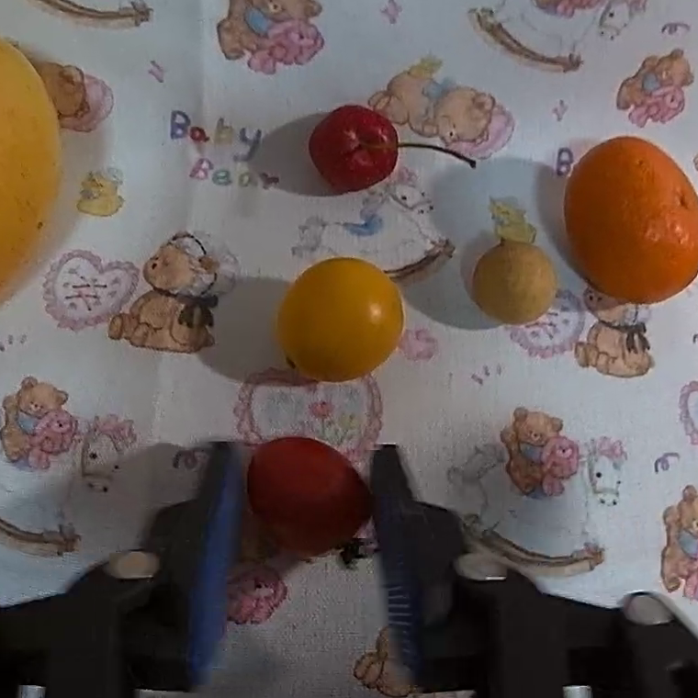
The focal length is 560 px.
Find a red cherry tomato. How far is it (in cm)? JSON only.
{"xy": [306, 493], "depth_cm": 11.1}
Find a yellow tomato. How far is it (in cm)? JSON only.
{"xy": [340, 319], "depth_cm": 12.7}
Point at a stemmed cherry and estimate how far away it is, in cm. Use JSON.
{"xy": [352, 149], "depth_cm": 15.7}
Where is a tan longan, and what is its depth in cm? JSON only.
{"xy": [514, 282], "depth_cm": 14.1}
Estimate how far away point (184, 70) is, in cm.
15.6
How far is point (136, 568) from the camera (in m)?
0.073
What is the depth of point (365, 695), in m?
0.107
